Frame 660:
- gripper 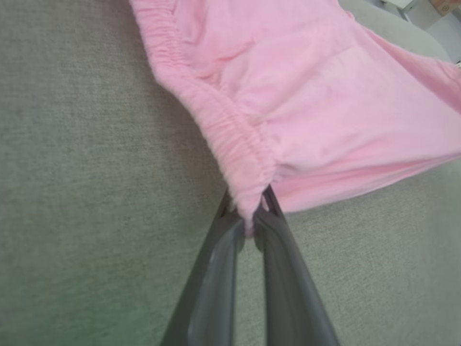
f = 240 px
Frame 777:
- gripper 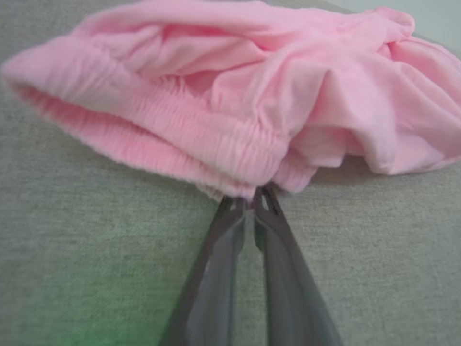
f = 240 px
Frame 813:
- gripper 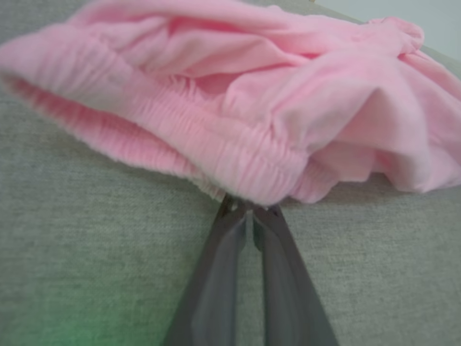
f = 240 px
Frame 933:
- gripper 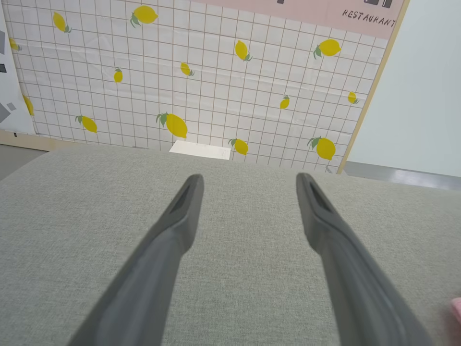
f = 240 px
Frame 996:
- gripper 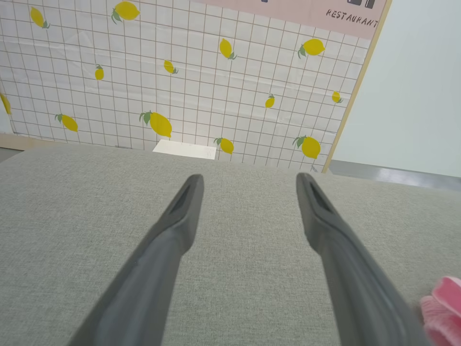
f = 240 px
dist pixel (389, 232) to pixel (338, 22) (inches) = 26.9
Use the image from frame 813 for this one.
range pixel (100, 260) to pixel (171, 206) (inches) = 1.1
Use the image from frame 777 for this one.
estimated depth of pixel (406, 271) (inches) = 4.5
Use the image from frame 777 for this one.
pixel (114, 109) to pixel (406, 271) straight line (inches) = 5.9
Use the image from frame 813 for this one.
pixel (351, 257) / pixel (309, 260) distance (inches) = 0.9
